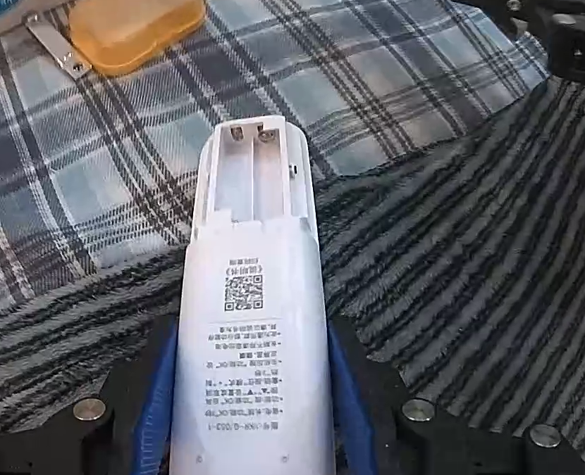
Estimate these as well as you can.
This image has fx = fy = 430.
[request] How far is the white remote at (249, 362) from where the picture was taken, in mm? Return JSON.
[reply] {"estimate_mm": 106}
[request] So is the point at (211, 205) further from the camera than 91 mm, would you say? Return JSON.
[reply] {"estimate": true}
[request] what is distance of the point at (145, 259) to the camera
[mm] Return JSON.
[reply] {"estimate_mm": 135}
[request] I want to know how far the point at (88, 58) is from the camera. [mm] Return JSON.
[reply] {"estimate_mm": 157}
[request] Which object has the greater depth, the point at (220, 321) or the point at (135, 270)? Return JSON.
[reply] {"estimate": "point at (135, 270)"}
